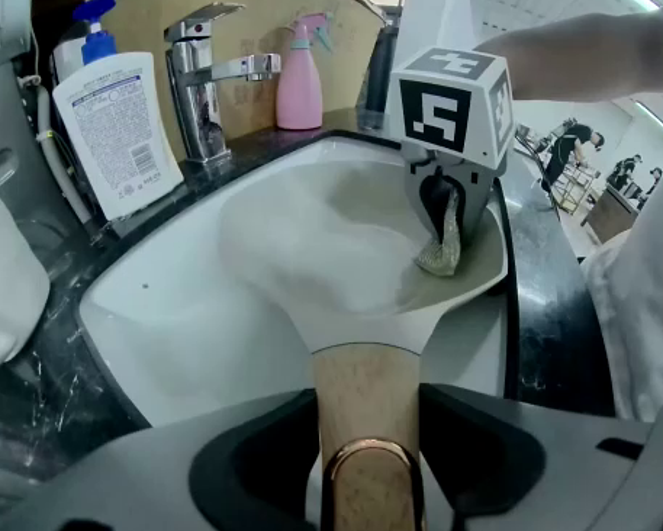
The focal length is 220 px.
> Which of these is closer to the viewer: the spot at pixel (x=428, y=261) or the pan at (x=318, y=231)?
The spot at pixel (x=428, y=261).
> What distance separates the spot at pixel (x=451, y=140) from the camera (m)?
Maybe 0.138 m.
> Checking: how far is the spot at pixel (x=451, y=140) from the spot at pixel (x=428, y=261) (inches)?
~6.0 in
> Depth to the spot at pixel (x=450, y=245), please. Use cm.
About 22.4 cm from the camera.
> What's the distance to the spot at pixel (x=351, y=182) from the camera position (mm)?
Around 330 mm.
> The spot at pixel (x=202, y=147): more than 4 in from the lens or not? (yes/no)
Yes
